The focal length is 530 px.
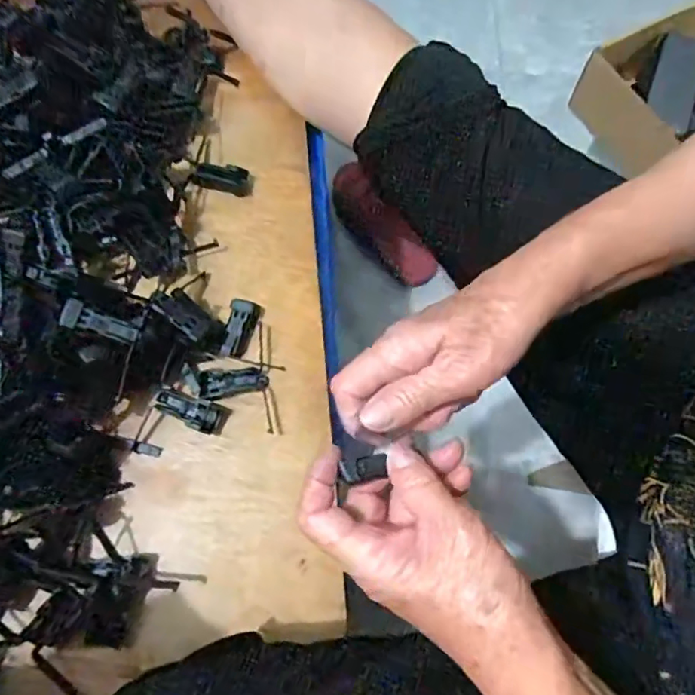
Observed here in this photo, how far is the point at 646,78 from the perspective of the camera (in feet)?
1.855

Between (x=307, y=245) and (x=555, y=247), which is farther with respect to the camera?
(x=307, y=245)

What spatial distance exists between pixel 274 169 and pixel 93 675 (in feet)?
1.297

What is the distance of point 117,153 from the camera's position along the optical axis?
1.388 feet

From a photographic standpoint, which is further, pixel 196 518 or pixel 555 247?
pixel 196 518

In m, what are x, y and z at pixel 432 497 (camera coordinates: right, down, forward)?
(0.041, 0.072, 0.257)

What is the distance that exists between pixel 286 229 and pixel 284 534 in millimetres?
240

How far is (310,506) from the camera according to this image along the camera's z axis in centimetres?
26.8

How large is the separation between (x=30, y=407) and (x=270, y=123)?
30.8 cm

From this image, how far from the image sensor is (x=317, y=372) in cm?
39.9

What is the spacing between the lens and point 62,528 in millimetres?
353

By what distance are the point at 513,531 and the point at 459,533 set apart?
1.562ft

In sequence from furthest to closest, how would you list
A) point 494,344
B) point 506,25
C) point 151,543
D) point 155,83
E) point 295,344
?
point 506,25
point 155,83
point 295,344
point 151,543
point 494,344

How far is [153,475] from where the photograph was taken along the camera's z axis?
0.376m

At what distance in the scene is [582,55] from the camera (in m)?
0.884

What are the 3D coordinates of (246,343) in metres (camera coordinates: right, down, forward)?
(-0.077, -0.003, 0.407)

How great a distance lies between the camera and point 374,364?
28.2cm

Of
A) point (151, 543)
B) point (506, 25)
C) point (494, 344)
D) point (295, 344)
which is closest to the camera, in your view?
point (494, 344)

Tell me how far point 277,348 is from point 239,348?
0.029 meters

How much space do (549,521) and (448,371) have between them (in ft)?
1.608

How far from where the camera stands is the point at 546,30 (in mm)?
941

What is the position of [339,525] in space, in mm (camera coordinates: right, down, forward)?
(-4, 88, 262)
